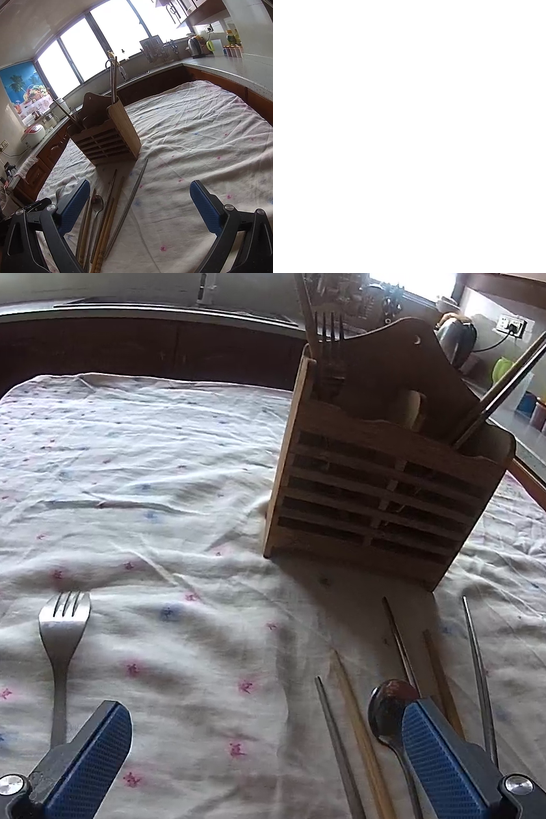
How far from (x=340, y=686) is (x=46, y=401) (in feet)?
1.592

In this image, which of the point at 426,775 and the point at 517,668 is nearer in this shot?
the point at 426,775

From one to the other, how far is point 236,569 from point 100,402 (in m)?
0.339

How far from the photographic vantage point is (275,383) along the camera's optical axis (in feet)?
4.046

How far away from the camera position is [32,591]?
8.26 inches

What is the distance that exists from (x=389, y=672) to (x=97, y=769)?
0.613ft

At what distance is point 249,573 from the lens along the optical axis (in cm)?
26.7

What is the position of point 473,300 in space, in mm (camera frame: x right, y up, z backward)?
(1006, 1284, -1573)

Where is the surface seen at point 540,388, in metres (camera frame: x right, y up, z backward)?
(0.996, 0.625, -1.177)

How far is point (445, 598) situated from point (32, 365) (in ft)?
4.449

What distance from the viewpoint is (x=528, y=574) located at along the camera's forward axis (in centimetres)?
36.6

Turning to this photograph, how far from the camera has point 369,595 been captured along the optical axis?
0.278 m

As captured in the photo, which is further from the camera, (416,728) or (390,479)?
(390,479)

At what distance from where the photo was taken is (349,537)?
279 mm

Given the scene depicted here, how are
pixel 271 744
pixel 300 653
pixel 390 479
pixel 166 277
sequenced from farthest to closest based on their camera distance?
pixel 166 277
pixel 390 479
pixel 300 653
pixel 271 744

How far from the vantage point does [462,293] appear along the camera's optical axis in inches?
64.18

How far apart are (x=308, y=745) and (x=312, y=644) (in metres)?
0.066

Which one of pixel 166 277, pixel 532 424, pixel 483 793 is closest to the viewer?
pixel 483 793

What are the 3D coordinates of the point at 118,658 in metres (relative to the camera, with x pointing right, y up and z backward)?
(-0.080, -0.057, -0.191)

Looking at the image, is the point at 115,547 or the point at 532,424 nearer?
the point at 115,547

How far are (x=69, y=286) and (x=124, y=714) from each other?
1.935m

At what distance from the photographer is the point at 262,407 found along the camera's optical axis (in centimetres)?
51.6

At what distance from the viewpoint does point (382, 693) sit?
0.195 metres
